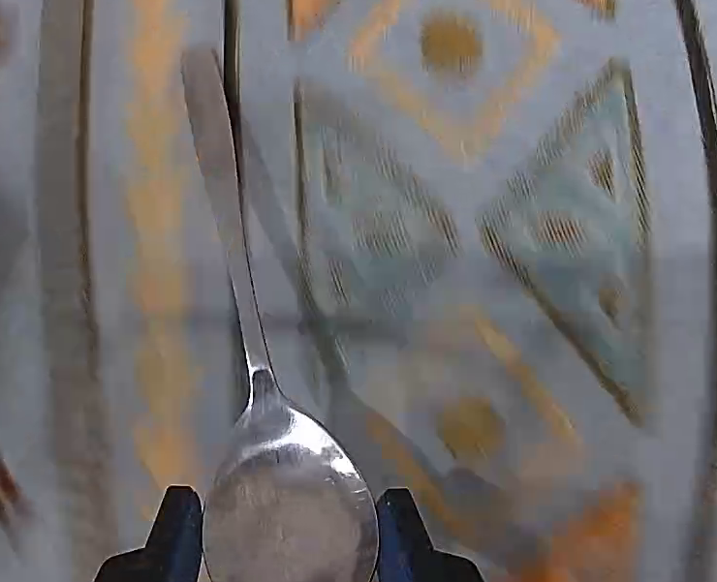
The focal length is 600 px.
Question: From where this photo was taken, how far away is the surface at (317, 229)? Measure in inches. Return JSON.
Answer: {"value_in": 6.1}

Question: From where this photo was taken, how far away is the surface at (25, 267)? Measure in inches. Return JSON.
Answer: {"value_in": 7.7}

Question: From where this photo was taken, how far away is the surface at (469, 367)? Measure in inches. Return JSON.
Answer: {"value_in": 5.6}

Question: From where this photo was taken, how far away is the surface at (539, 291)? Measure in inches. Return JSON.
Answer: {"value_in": 5.4}

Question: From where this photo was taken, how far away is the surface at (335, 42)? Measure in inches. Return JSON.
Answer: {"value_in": 6.0}

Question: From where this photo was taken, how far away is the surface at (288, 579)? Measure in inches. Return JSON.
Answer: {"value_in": 4.6}

